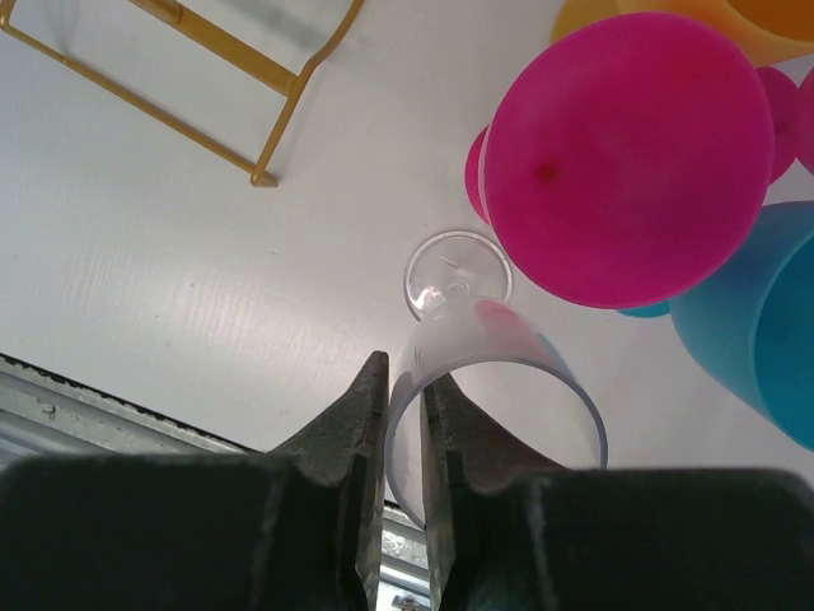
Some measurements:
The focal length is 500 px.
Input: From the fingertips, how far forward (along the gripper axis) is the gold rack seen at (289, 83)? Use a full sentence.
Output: The gold rack seen at (289, 83) lies ahead of the gripper tips, along the gripper axis, by 16.7 centimeters.
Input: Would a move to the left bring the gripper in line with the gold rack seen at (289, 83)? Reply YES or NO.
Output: YES
